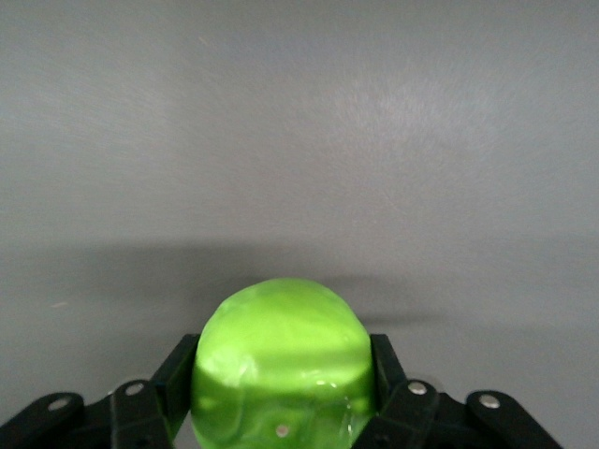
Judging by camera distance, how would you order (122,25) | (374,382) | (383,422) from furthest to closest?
1. (122,25)
2. (374,382)
3. (383,422)

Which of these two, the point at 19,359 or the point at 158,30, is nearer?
the point at 158,30

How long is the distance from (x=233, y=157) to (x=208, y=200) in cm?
2.8

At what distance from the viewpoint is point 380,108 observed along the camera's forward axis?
198mm

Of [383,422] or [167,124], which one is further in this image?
[167,124]

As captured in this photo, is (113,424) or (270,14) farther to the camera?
(270,14)

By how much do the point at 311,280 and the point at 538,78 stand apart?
0.17 m

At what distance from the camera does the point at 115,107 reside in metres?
0.20

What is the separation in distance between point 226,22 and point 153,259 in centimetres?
13.6

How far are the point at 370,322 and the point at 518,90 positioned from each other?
0.507 ft

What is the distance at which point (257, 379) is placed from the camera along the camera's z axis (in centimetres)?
11.7

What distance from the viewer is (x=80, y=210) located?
203mm

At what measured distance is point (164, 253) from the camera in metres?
0.21

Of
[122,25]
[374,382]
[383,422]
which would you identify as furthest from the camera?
[122,25]

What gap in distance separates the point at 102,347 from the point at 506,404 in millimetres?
210

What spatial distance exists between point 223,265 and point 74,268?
0.09m

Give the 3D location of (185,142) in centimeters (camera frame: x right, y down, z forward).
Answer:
(-6.4, -4.6, 20.0)

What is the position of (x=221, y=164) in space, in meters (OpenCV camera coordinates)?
(-0.045, -0.034, 0.201)

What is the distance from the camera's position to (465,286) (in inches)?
8.30

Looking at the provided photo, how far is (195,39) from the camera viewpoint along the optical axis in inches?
7.61

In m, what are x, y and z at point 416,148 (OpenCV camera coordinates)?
(0.064, -0.043, 0.201)

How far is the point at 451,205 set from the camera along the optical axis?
205mm

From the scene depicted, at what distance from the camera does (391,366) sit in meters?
0.13
